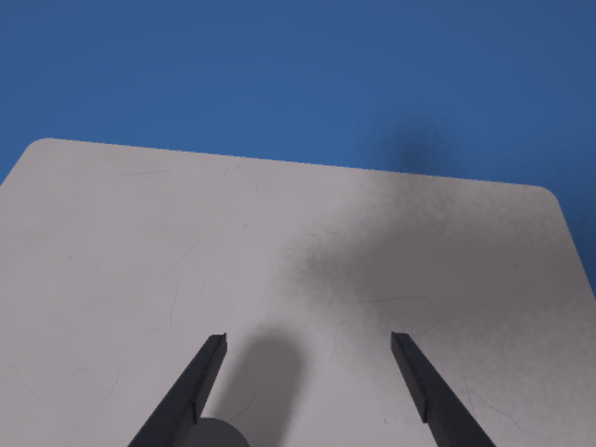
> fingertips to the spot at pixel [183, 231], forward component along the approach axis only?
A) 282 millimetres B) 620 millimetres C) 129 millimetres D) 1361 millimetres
C)
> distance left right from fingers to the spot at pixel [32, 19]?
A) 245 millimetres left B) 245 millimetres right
A)
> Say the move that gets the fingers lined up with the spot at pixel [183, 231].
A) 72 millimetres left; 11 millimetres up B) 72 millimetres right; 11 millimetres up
A)
